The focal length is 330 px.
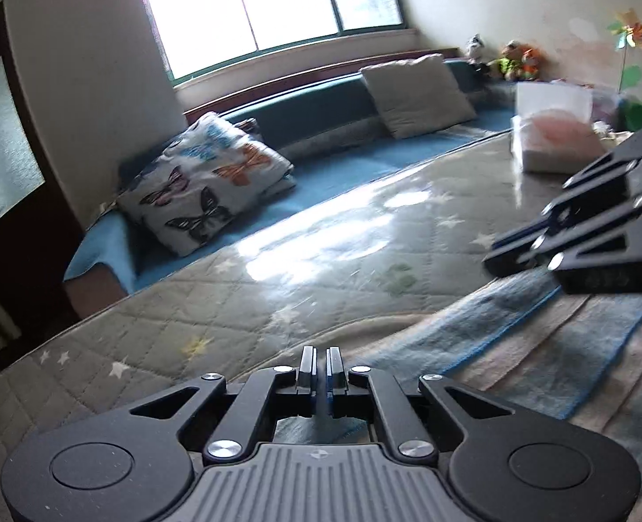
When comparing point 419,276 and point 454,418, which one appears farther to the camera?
point 419,276

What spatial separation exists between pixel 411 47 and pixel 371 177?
1.939m

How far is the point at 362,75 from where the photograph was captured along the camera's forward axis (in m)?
1.618

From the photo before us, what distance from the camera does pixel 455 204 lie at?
31.9 centimetres

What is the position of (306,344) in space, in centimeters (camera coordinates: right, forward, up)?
(-1.0, 22.2, -5.7)

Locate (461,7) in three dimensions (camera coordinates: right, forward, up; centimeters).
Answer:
(103.9, 175.0, 190.8)

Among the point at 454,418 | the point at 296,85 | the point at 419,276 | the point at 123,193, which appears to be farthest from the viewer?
the point at 296,85

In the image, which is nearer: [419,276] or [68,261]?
[419,276]

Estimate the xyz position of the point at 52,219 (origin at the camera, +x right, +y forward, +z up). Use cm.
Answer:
(-155.1, 142.3, 25.9)

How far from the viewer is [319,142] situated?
1.662 m

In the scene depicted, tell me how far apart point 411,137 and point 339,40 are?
1215 millimetres

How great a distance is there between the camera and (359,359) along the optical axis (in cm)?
19.9

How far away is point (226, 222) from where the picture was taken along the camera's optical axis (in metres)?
1.229

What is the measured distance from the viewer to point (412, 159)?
53.92 inches

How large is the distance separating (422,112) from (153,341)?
5.943 ft

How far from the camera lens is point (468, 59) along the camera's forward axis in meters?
1.874

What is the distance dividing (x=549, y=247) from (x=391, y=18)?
3.094m

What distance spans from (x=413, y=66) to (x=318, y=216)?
168.9 centimetres

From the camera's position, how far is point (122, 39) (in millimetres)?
1154

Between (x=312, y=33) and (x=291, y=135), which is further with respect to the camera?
(x=312, y=33)

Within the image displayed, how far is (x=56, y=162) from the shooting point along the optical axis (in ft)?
4.167

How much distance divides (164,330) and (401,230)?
0.240 meters

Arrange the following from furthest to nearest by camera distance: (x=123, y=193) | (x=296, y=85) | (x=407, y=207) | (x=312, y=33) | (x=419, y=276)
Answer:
1. (x=312, y=33)
2. (x=296, y=85)
3. (x=123, y=193)
4. (x=407, y=207)
5. (x=419, y=276)
